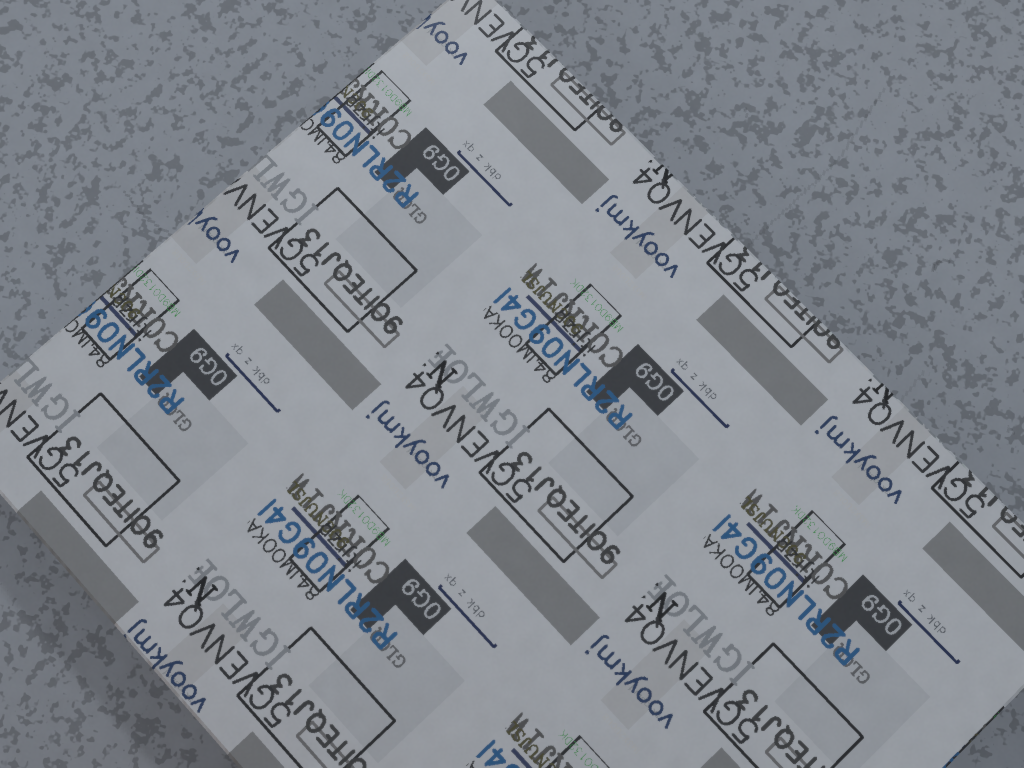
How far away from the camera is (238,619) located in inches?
13.77

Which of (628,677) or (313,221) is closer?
(628,677)

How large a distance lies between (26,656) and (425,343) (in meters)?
0.13

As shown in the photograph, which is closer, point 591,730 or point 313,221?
point 591,730

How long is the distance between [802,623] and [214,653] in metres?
0.14

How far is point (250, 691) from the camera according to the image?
1.136 ft

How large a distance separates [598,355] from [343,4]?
12.7 cm

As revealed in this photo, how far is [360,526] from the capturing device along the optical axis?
1.163 ft

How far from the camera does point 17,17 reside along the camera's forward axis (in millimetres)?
412

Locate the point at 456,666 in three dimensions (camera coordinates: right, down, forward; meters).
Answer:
(-0.013, 0.065, 0.348)

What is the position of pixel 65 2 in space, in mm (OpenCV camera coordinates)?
(-121, -104, 413)

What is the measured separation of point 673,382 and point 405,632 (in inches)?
3.39

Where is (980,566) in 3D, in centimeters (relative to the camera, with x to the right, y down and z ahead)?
(10.9, 4.2, 35.4)

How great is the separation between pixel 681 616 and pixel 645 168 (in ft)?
0.36

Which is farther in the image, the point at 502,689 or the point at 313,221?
the point at 313,221

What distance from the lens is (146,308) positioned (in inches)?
14.37

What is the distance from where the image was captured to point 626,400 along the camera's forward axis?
1.185 feet

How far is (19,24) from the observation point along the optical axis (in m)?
0.41

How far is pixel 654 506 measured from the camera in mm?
356

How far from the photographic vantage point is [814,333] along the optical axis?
0.36 metres

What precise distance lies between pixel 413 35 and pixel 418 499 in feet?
0.38
